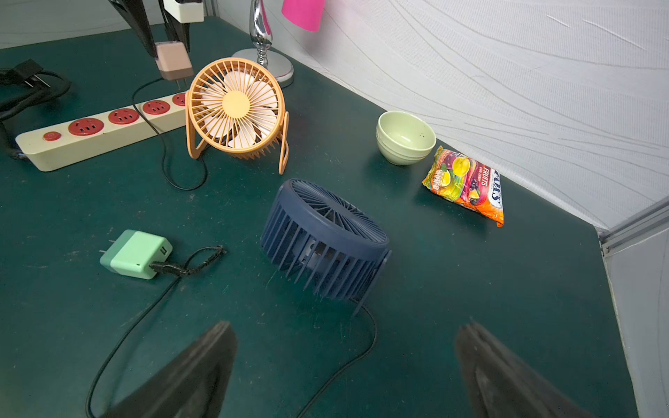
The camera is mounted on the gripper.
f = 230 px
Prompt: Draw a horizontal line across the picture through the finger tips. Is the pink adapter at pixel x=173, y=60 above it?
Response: yes

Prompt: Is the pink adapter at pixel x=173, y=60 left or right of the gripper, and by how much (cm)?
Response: 25.3 left

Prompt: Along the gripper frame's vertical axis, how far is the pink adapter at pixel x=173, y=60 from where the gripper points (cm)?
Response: 11.2 up

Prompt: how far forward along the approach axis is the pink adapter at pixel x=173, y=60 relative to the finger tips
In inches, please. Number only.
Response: 13.1

